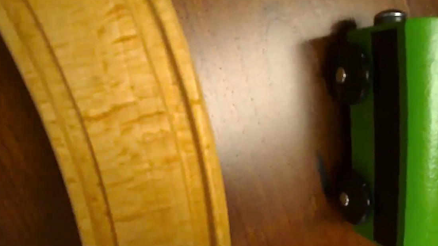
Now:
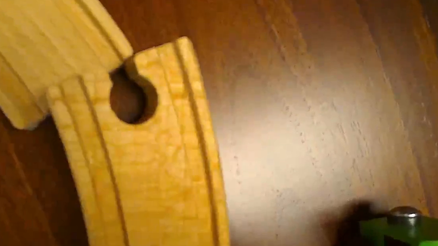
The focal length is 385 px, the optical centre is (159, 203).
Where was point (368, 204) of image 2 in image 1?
[354, 22]
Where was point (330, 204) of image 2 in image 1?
[317, 17]
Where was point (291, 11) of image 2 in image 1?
out of view
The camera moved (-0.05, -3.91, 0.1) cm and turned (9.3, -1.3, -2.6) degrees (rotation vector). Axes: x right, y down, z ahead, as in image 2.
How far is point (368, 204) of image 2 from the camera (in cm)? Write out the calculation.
Same point in image 1: (354, 22)
Lens distortion: too large to triangulate
Estimated depth ≈ 12.9 cm
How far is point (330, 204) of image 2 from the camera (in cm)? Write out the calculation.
Same point in image 1: (317, 17)
Lens distortion: too large to triangulate
Estimated depth ≈ 12.8 cm
